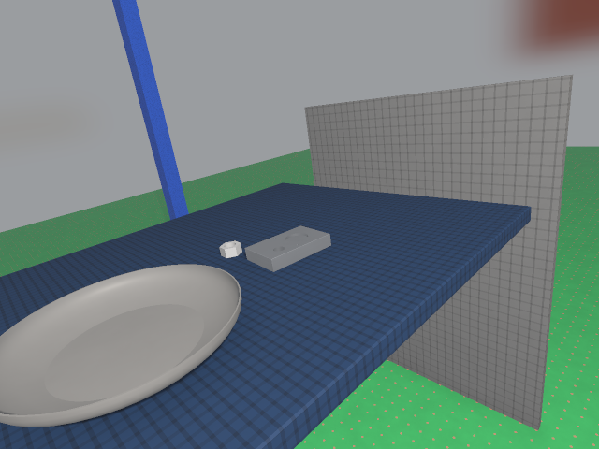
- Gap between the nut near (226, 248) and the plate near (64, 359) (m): 0.099 metres
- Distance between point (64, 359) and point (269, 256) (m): 0.279 metres
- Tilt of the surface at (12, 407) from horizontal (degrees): 25°
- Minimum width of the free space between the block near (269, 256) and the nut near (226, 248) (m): 0.028 metres
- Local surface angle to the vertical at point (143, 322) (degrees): 90°
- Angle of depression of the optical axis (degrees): 19°
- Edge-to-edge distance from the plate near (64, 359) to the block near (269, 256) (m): 0.080 metres
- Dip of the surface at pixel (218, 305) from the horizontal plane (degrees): 21°
